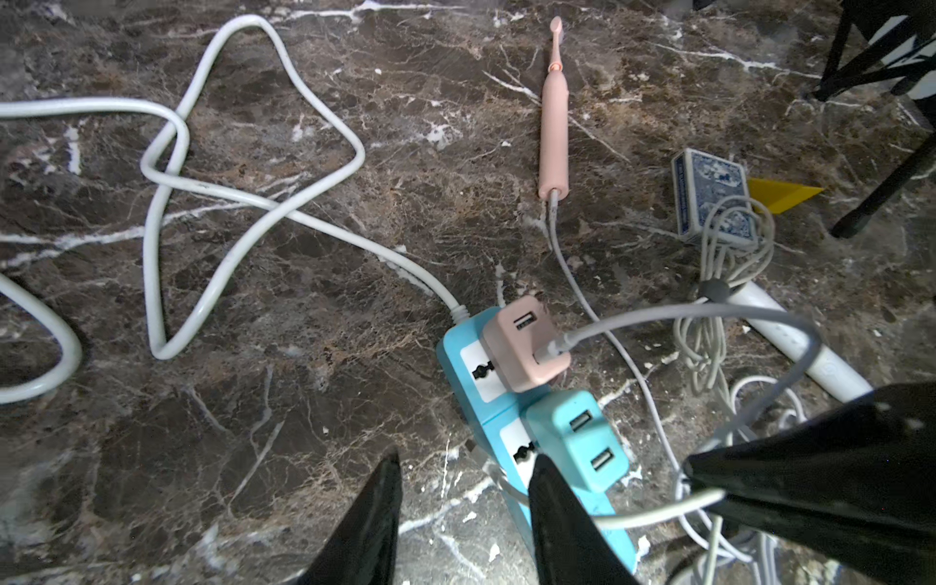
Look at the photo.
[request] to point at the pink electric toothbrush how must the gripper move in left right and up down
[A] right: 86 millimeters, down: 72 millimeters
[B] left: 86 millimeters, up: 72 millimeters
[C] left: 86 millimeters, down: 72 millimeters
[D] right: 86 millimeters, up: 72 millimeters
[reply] D
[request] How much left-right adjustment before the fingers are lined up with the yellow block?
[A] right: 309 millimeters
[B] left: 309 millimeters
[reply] A
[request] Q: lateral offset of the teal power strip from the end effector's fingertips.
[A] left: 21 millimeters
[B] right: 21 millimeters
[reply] B
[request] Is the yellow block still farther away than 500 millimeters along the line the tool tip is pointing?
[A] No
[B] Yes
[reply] A
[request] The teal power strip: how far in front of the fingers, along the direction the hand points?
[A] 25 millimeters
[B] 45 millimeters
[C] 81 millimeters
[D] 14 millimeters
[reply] C
